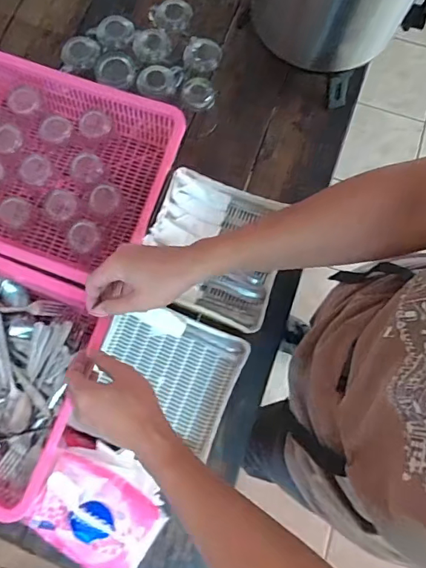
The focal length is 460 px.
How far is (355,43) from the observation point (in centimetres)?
67.2

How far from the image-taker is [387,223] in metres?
0.45

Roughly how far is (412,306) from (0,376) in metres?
0.58

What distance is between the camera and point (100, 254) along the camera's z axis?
29.73 inches

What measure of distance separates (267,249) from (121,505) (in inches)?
15.54

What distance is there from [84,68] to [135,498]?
659mm

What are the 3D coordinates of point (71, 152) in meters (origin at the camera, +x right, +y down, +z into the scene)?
(-0.232, -0.217, 0.715)

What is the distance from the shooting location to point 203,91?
738 mm

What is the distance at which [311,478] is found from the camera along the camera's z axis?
598 millimetres

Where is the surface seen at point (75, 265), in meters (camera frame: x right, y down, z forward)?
(-0.233, -0.037, 0.761)

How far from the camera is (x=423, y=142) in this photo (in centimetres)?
159.5

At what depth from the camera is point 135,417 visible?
0.50m

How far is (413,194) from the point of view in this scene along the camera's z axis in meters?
0.43

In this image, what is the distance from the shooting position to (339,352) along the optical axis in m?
0.52

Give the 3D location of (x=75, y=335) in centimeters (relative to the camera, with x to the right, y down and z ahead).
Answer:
(-22.5, 7.7, 74.7)
